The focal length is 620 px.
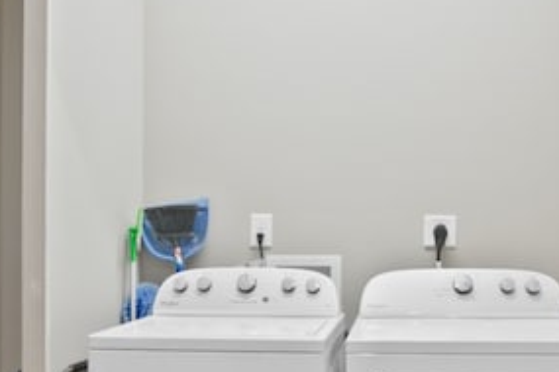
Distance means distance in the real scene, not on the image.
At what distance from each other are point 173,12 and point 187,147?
56cm

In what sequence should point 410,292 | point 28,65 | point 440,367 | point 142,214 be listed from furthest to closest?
point 142,214
point 410,292
point 440,367
point 28,65

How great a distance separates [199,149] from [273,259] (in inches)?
21.9

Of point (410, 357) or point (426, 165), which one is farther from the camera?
point (426, 165)

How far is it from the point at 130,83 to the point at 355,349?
1483 mm

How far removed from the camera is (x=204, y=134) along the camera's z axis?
2653 millimetres

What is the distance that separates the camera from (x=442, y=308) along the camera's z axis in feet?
7.01

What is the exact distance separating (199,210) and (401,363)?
1194 mm

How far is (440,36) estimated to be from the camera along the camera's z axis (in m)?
2.50

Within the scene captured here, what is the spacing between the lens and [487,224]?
239 cm

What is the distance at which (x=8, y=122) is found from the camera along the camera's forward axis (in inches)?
65.9

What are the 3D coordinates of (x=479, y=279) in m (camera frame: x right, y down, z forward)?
(0.73, 0.34, 2.16)

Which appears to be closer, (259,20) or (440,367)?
(440,367)

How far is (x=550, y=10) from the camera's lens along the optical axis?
2.41 metres

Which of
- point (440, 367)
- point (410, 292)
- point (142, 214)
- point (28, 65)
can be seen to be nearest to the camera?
point (28, 65)

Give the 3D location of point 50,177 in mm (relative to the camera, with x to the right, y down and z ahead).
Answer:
(-687, -20, 1989)

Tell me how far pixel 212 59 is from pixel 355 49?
0.60m

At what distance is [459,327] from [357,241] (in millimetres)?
670

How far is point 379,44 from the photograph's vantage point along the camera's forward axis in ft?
8.33

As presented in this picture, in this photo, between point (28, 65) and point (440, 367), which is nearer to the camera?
point (28, 65)

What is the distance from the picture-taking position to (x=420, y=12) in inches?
99.2

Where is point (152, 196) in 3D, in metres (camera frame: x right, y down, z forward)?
(-0.52, 0.05, 2.66)

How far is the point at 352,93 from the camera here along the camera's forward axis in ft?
8.36
